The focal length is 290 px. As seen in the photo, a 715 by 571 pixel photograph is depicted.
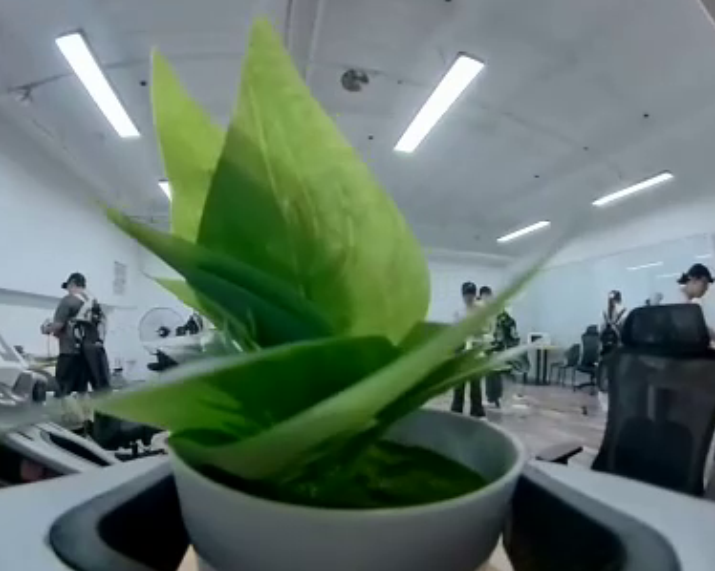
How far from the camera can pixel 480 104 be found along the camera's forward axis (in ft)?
9.790

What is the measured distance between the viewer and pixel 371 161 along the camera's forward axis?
166.84 inches

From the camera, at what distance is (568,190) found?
178.26 inches

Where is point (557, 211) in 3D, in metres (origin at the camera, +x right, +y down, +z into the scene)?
(3.715, -1.474, 4.792)

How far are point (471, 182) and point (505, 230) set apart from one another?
6.230 feet

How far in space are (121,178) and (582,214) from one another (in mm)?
7732

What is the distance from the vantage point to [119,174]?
3.574 m

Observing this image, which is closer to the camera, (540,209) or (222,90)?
(222,90)

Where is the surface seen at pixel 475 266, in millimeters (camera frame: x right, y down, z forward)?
(2503, -440, 5946)

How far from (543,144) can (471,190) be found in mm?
1589

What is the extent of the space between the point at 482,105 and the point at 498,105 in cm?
18.2

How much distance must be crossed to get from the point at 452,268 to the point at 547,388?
2972mm

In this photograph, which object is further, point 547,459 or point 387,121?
point 387,121

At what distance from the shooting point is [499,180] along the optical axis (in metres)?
4.598

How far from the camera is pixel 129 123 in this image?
2001 millimetres

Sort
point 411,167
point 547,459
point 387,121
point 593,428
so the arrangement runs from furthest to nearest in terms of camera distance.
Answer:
point 411,167 > point 387,121 > point 593,428 > point 547,459

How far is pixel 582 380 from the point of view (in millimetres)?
4132

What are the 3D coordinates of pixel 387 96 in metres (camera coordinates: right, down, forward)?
(0.334, -2.111, 2.960)

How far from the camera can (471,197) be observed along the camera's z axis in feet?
17.238

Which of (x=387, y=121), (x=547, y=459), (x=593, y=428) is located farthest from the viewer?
(x=387, y=121)

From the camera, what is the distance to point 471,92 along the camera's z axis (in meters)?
2.829

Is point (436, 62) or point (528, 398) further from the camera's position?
point (528, 398)

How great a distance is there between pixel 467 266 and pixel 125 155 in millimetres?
6303
